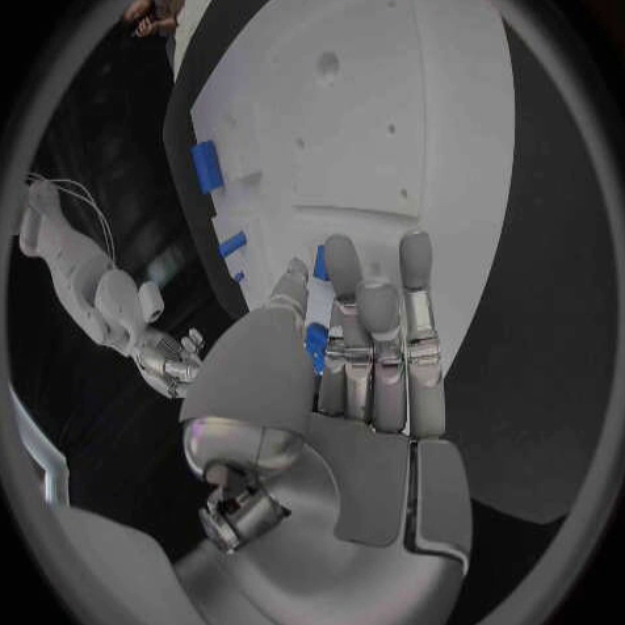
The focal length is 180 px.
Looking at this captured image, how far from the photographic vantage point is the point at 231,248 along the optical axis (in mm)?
213

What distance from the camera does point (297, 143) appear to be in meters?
0.117

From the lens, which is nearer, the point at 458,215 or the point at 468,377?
the point at 458,215

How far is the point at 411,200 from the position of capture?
89mm

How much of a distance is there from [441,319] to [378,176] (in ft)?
0.304

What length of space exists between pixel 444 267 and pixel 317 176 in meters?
0.104

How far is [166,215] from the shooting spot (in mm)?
561

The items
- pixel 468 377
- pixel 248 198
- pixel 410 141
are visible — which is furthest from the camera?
pixel 248 198

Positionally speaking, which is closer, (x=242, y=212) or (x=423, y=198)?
(x=423, y=198)

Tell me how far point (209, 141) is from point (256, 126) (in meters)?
0.107

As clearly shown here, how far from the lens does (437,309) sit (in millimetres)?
113

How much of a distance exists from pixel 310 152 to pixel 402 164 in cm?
6.8

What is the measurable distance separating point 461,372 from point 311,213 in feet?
0.566

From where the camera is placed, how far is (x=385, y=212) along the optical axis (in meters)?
0.109

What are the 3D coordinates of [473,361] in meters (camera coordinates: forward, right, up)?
(0.109, 0.129, -0.032)

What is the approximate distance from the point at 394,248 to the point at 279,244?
0.438ft

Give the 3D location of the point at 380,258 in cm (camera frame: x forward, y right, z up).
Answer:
(12.5, 5.0, 3.2)

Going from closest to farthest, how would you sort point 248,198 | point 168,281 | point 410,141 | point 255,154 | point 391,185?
point 410,141 → point 391,185 → point 255,154 → point 248,198 → point 168,281

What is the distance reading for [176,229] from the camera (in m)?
0.612

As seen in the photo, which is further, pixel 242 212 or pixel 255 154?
pixel 242 212

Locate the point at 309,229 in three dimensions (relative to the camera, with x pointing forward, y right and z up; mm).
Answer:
(161, -3, 62)

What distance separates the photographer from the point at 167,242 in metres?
0.622

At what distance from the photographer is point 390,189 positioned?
94mm
